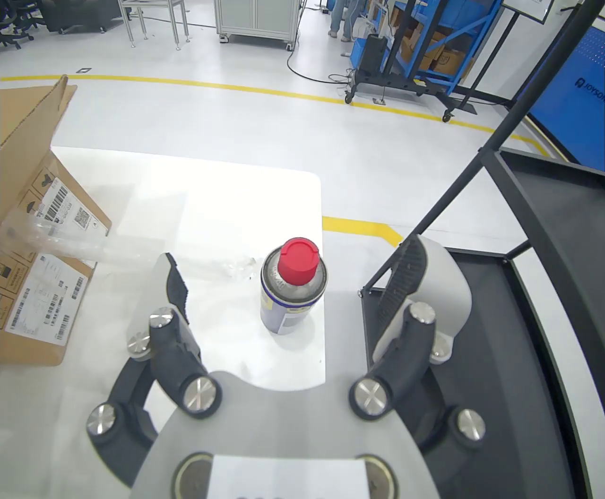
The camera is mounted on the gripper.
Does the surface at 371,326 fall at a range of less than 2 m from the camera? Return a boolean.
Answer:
True
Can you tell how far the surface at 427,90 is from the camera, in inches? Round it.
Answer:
86
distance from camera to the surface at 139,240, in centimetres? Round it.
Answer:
39
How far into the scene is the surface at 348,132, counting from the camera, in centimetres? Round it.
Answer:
183
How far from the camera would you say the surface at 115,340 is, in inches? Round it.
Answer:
12
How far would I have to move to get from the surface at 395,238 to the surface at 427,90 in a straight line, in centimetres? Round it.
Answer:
194
